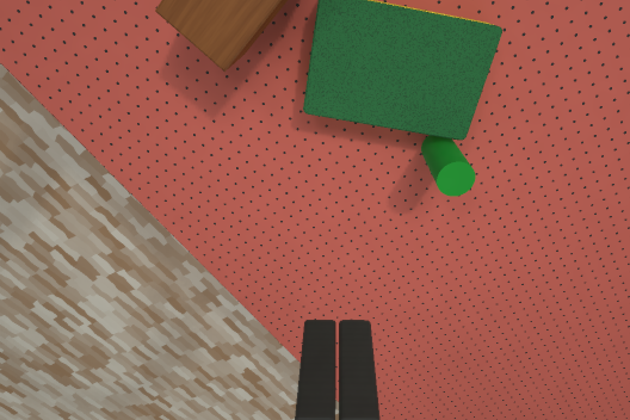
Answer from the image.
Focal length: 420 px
The sponge @ column 397, row 66 is positioned to the gripper's right.
Getting the TCP in line with the point at column 422, row 127 takes 0.057m right and 0.012m up.
The axial distance from the jaws to the cylinder is 0.149m.
The approach depth from the fingertips to the sponge @ column 397, row 66 is about 0.177m.
Pointing the TCP at the sponge @ column 397, row 66 means moving it in the image up.
The arm's lateral step to align the jaws with the cylinder is 0.069m right.
Counting only the direction the gripper points, the point at column 68, row 112 is ahead of the jaw tips by 0.204m.
